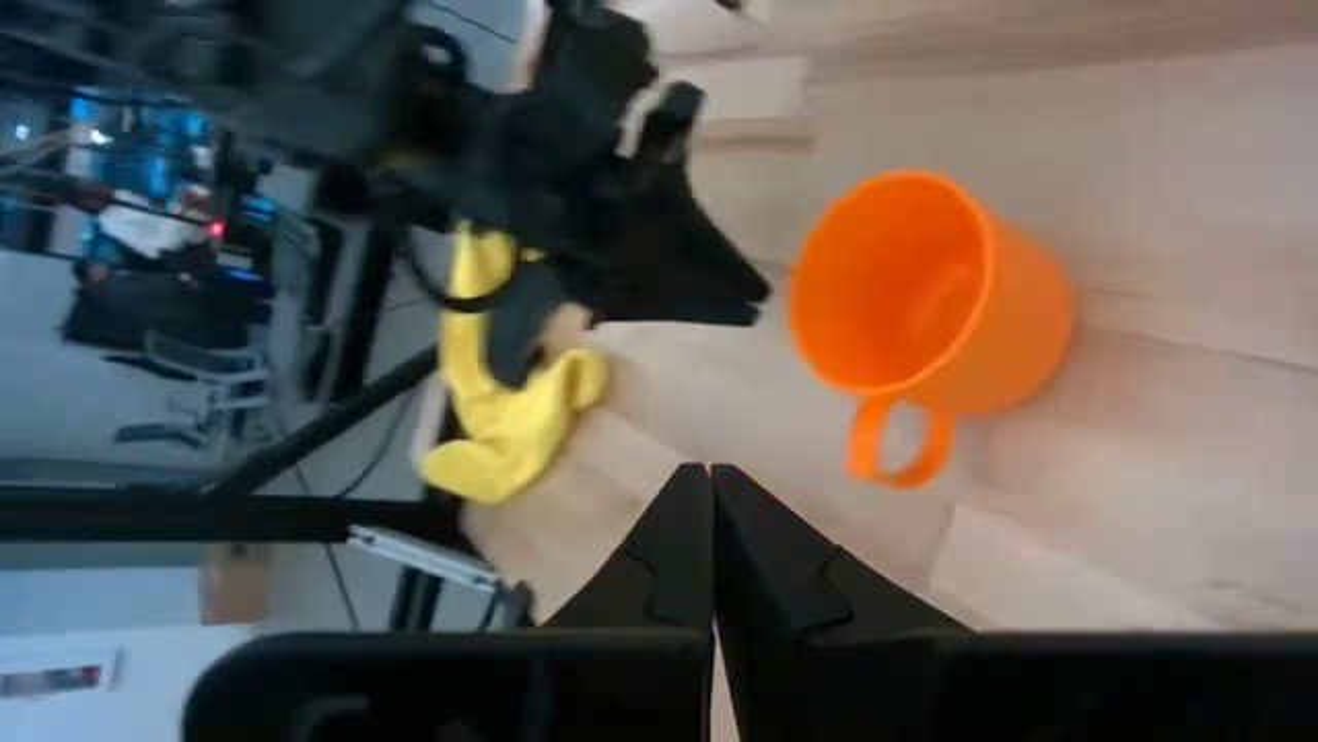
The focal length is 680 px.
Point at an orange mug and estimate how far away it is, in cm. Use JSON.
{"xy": [931, 295], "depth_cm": 32.1}
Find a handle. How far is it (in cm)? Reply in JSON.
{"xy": [944, 429], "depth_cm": 30.7}
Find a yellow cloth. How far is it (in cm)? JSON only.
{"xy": [482, 466], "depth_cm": 62.6}
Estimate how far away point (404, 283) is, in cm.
101.8
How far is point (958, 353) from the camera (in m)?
0.226
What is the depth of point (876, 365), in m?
0.297
